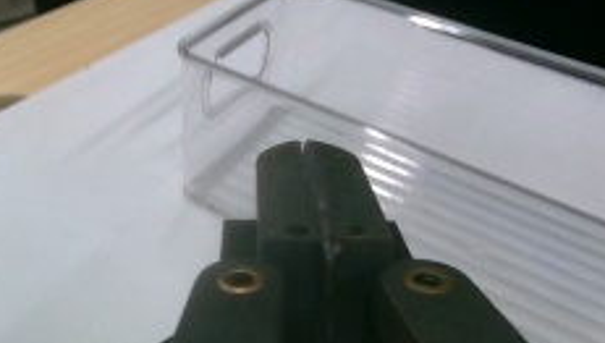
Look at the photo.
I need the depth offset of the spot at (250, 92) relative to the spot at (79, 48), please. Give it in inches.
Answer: -6.7 inches
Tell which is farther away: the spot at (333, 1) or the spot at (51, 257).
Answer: the spot at (333, 1)
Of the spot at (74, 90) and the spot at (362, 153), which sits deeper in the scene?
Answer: the spot at (74, 90)
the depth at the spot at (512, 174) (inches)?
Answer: 11.6 inches
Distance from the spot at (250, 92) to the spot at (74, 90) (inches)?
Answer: 5.6 inches
